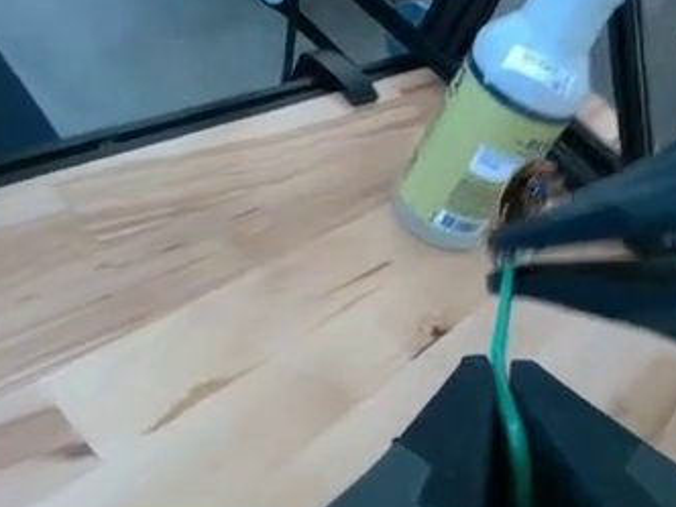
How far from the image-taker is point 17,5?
163.0cm

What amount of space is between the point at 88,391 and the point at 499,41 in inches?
9.96

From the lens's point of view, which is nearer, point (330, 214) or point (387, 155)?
point (330, 214)

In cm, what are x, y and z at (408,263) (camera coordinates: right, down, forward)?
(4.3, 0.6, 39.6)

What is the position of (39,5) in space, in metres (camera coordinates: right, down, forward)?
(-0.673, -0.570, 1.655)

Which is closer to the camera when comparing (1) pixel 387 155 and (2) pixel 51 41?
(1) pixel 387 155

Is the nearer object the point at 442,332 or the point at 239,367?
the point at 239,367

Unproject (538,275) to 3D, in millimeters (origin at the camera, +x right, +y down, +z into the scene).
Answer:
(54, 6, 173)

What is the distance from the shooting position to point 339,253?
1.254ft

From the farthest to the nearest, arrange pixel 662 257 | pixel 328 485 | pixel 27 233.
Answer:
pixel 27 233
pixel 328 485
pixel 662 257

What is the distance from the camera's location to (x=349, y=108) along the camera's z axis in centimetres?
48.1

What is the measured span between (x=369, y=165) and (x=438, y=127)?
0.08 metres

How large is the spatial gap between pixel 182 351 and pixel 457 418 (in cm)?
24.5

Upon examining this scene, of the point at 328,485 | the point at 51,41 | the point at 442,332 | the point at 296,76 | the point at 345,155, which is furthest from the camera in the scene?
the point at 51,41

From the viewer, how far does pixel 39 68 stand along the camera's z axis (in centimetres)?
151.4

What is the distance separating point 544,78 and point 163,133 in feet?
0.70

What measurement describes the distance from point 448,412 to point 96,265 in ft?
0.89

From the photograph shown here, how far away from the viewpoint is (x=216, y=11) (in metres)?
1.91

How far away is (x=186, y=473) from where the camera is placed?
0.27m

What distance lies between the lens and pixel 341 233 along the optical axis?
394mm

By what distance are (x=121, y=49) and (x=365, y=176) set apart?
1.39 meters

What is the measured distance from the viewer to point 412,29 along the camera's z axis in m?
0.57

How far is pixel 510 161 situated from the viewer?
0.36 meters
